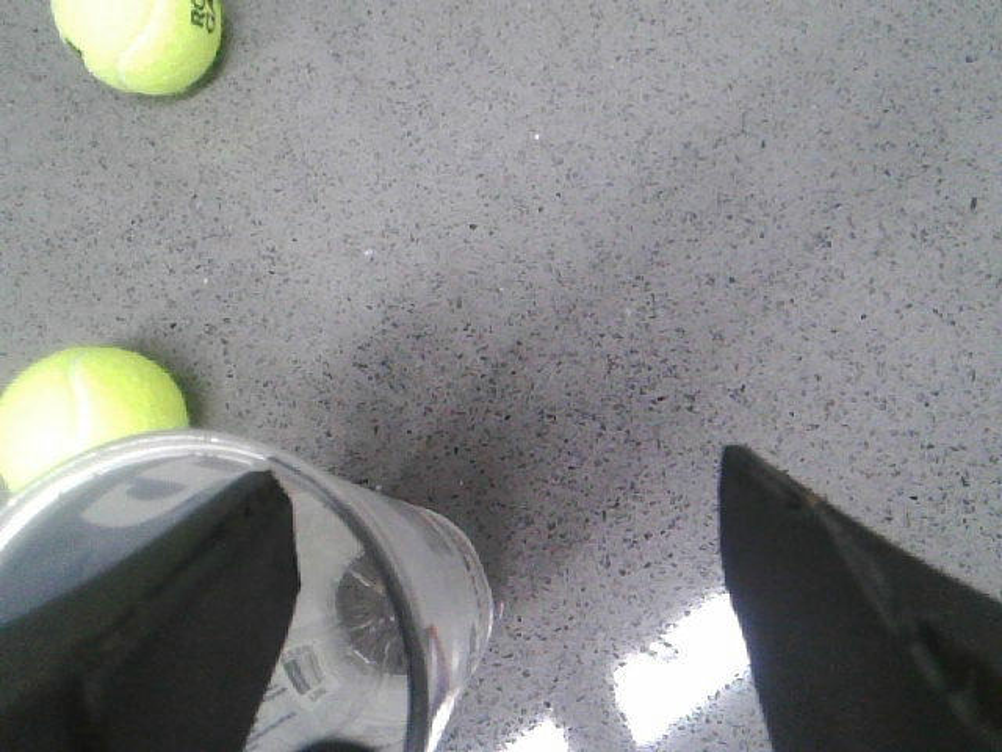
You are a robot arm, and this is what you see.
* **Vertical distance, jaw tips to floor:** 19 cm
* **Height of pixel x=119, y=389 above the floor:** 6 cm
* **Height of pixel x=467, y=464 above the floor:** 0 cm
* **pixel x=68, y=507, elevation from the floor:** 20 cm
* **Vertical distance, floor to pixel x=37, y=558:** 20 cm
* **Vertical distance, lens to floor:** 31 cm
